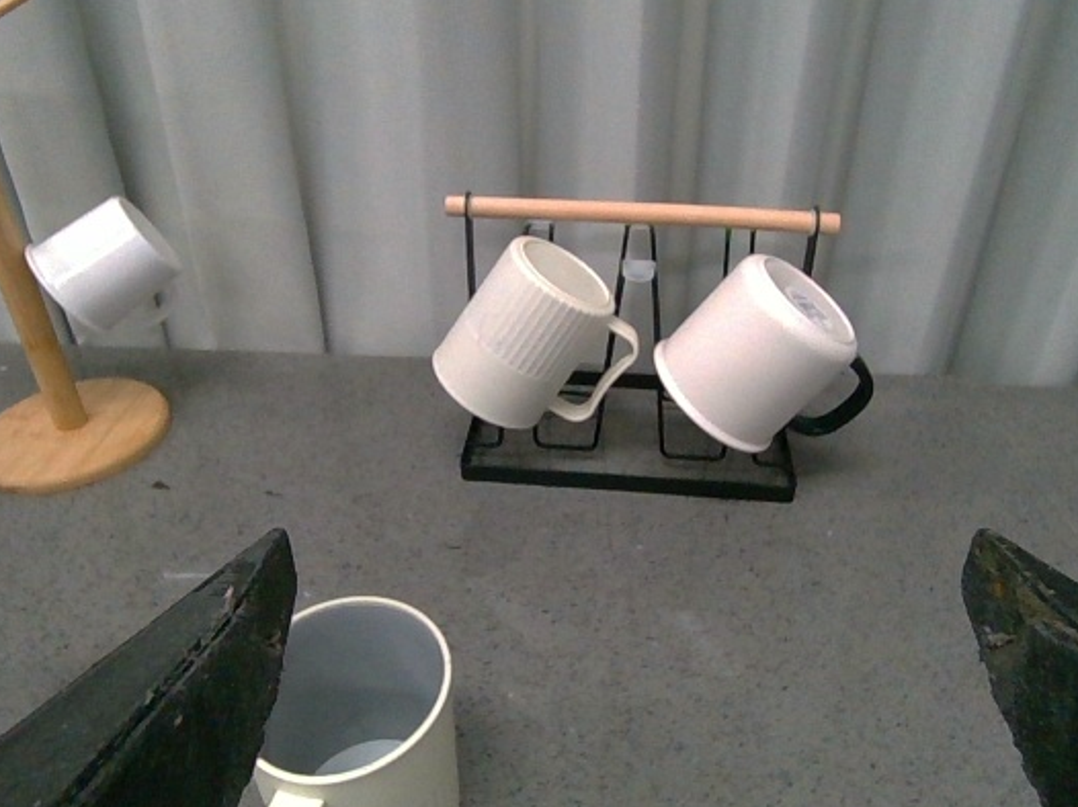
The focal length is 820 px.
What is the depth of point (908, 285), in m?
0.658
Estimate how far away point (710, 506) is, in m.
0.535
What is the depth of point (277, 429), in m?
0.610
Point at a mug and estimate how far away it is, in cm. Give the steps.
Position in the image: (537, 316)
Opposite edges: (487, 421), (593, 271)
Size in pixels = √((593 − 487)² + (421 − 271)²) = 184 px
True size ≈ 11.6 cm
Depth = focal length × true size ÷ size in pixels = 820 × 11.6 ÷ 184 = 51.7 cm
